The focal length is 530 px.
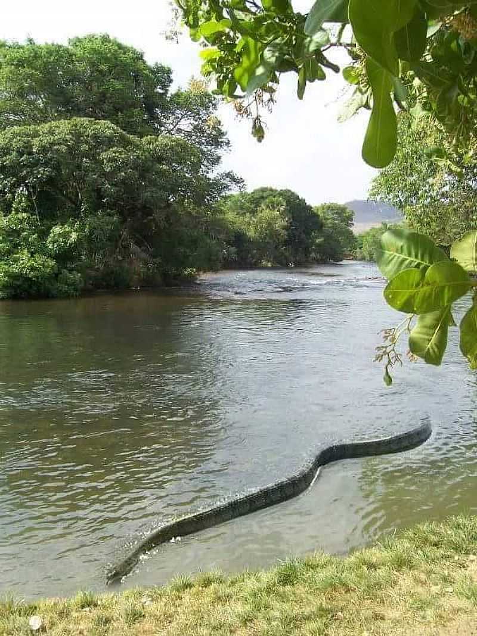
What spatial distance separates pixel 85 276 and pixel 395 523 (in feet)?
62.7

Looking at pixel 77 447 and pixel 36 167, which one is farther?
pixel 36 167

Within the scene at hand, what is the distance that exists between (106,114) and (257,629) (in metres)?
26.0

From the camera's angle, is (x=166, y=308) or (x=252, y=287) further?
(x=252, y=287)

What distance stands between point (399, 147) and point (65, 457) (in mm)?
5784

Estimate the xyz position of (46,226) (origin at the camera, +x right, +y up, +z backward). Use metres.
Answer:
(-7.71, 3.69, -21.47)

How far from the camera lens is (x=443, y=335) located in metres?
0.97

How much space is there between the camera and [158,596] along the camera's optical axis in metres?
3.28

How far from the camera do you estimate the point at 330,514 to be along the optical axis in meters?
4.80

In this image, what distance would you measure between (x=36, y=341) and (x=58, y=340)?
474 mm

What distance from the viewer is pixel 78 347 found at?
11.5 m

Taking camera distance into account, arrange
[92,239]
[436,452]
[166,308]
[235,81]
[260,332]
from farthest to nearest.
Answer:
1. [92,239]
2. [166,308]
3. [260,332]
4. [436,452]
5. [235,81]

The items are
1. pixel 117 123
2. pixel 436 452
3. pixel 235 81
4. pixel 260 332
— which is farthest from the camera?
pixel 117 123

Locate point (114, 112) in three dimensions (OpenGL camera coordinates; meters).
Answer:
(-5.91, 9.79, -25.48)

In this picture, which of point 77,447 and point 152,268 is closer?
point 77,447

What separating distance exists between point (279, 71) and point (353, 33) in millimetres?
712

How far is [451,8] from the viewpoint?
0.71m

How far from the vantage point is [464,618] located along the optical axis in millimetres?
2604

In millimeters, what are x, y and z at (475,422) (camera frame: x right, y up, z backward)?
(3159, -1391, -7113)

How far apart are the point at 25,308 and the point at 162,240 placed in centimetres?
913

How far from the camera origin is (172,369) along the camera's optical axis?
9906 millimetres

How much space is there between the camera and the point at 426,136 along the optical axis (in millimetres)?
1943

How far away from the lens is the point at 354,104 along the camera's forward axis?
1.32 metres
